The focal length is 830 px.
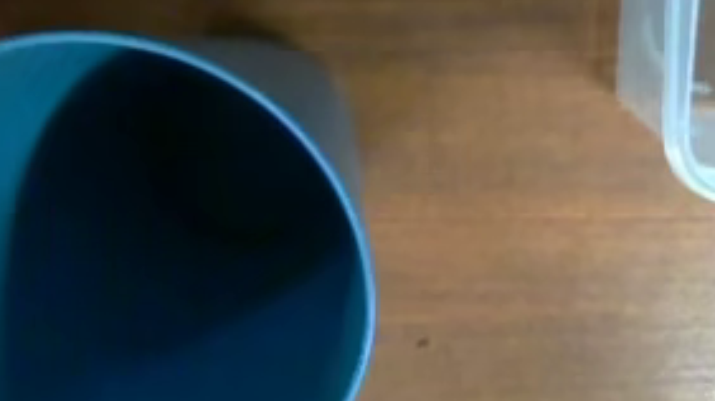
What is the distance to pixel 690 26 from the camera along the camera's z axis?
0.642 ft

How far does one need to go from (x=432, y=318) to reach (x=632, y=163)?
0.324ft

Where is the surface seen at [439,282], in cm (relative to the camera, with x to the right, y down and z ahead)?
(3.3, 3.2, 32.1)

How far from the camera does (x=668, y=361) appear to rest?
32.6 cm

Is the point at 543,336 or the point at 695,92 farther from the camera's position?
the point at 543,336

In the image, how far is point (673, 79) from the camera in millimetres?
201

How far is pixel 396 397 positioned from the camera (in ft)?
1.097

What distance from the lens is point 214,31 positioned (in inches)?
11.86

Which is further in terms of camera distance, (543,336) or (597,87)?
(543,336)

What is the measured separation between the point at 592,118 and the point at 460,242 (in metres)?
0.069

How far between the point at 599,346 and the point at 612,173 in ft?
0.236

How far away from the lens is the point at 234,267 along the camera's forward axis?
0.965 ft

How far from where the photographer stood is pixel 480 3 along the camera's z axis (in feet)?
0.963

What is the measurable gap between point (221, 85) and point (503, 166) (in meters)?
0.106

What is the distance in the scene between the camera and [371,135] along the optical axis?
1.010ft

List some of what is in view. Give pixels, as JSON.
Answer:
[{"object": "blue cup", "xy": [97, 275]}]

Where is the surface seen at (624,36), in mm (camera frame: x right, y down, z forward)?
(99, -61, 293)
